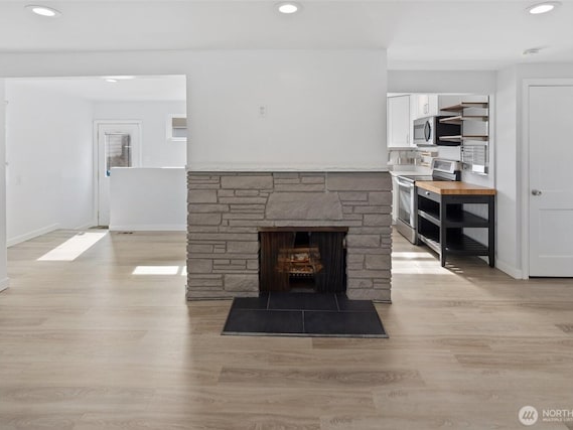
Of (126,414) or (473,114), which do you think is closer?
(126,414)

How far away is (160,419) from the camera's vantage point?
219 centimetres

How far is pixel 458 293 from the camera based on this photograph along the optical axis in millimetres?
4258

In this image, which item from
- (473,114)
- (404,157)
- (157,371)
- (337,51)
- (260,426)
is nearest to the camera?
(260,426)

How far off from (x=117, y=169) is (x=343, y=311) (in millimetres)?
5110

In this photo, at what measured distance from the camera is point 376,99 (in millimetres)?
3918

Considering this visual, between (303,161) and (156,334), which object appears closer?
(156,334)

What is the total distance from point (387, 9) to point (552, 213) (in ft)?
9.30

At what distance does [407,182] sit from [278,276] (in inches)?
126

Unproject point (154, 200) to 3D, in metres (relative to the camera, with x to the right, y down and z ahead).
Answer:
(-2.00, -0.21, 7.66)

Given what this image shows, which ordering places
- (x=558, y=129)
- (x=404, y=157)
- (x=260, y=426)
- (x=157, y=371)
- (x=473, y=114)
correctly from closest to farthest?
(x=260, y=426) < (x=157, y=371) < (x=558, y=129) < (x=473, y=114) < (x=404, y=157)

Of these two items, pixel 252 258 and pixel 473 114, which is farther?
pixel 473 114

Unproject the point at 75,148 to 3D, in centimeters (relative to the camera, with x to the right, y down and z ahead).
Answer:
(-345, -108, 826)

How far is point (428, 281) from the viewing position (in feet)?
15.4

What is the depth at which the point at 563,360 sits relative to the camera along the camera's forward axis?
2.83 m

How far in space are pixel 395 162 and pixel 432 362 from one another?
6.10m

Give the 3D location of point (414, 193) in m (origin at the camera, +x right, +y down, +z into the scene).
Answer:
(1.63, -0.27, 6.41)

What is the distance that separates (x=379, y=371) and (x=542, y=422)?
80 cm

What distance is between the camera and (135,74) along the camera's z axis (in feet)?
13.1

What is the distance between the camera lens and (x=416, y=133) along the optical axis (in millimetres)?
6870

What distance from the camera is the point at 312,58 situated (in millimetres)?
3917

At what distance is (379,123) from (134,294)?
244 centimetres

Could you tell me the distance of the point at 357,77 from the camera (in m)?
3.92
